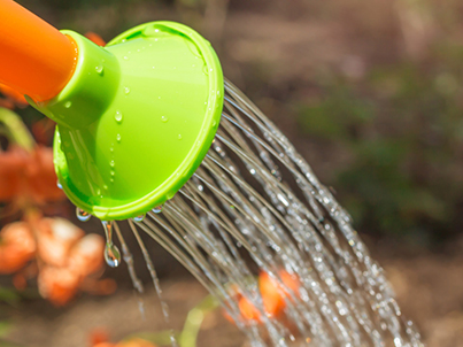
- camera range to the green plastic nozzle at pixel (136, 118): 28.6 cm.
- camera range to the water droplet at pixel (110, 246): 33.0 cm.
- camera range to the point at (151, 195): 27.8 cm.
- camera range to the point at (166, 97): 28.5 cm.
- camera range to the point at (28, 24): 26.5 cm.
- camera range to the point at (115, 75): 28.7 cm.
